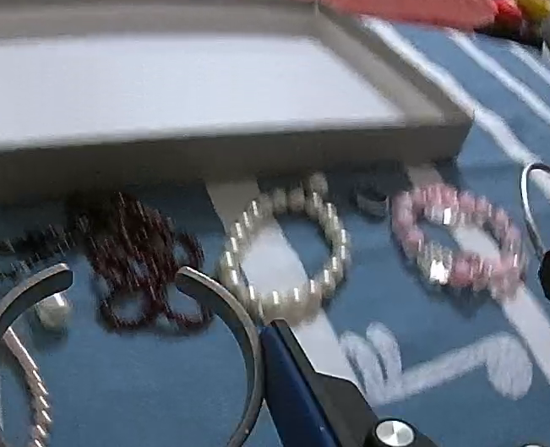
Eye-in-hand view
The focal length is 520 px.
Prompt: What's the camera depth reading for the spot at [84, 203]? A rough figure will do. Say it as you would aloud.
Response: Twenty-one centimetres

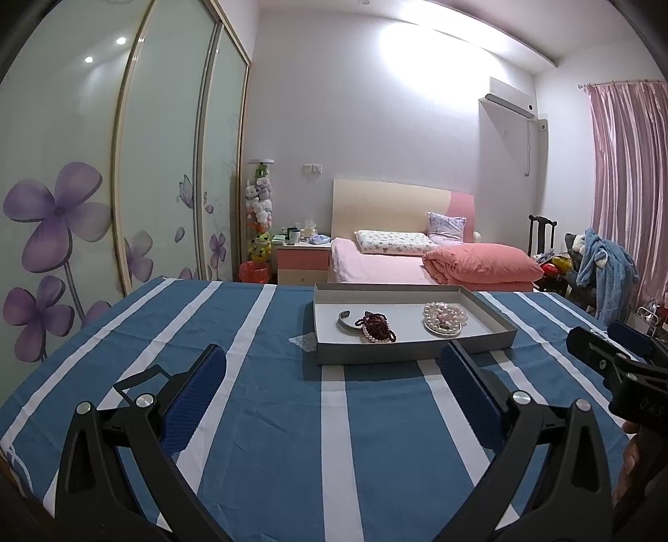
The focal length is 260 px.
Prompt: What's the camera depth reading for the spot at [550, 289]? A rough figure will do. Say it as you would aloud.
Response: One hundred seventy-four centimetres

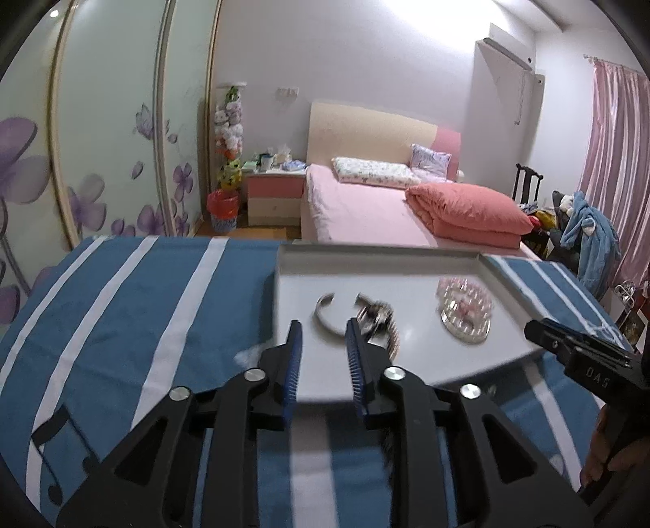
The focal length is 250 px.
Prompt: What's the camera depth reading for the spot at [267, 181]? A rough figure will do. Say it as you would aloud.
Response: One hundred seventy-two centimetres

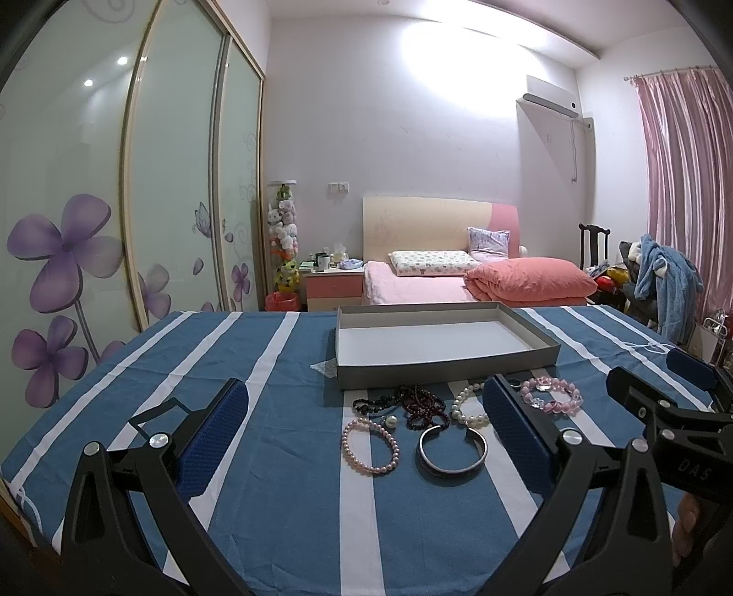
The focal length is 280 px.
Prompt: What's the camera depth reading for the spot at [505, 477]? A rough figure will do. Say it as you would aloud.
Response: Eighteen centimetres

